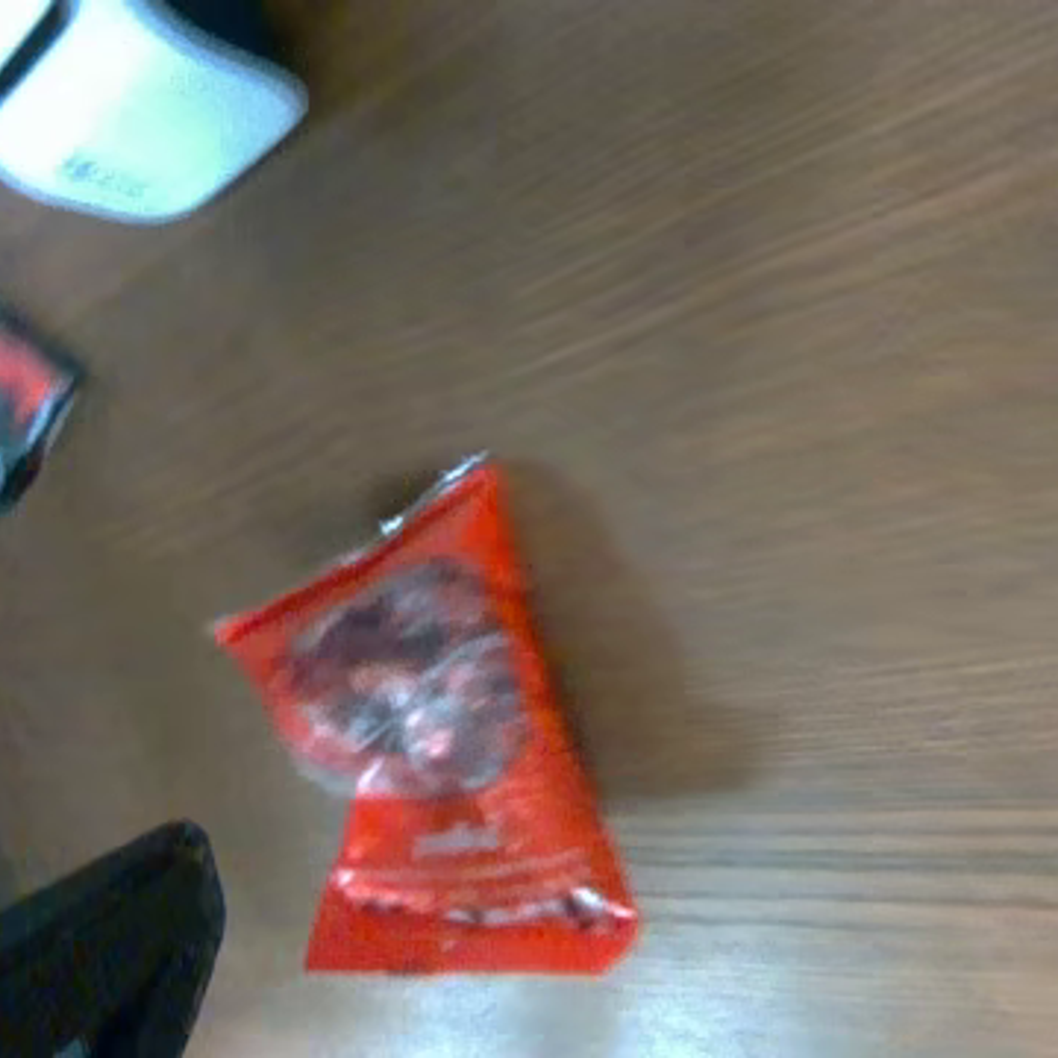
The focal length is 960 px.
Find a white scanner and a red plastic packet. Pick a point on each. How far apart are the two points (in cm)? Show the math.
White scanner: at (119, 101), depth ≈ 27.2 cm
Red plastic packet: at (395, 662), depth ≈ 28.8 cm
Offset across the image ≈ 18.0 cm
Depth offset = 28.8 - 27.2 = 1.6 cm
Distance = √(offset across the image² + depth offset²) = √(18.0² + 1.6²) = 18.1 cm
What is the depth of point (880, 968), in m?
0.270
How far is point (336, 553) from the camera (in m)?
0.345
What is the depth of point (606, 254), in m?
0.264
